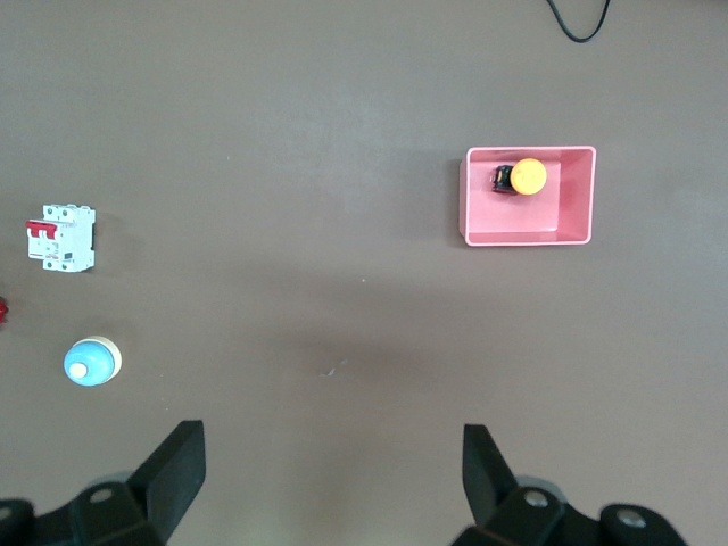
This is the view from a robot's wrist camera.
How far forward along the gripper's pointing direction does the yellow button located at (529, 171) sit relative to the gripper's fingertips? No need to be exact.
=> 33 cm
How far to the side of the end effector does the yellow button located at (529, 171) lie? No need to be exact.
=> right by 19 cm
